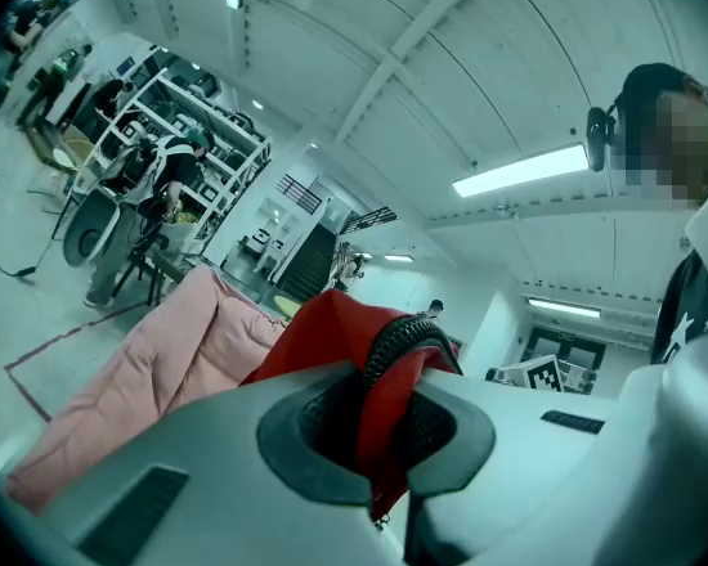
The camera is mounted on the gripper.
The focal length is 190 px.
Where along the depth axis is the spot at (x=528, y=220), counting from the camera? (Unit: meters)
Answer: 1.66
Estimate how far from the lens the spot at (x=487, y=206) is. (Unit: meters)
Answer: 2.09
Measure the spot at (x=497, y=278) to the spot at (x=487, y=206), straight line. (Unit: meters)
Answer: 1.44
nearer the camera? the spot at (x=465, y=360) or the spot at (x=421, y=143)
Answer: spot at (x=421, y=143)
